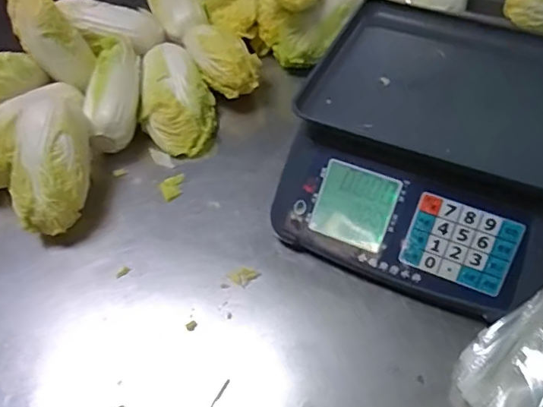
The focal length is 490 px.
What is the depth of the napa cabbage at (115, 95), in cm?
70.0
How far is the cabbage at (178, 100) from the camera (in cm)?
73.4
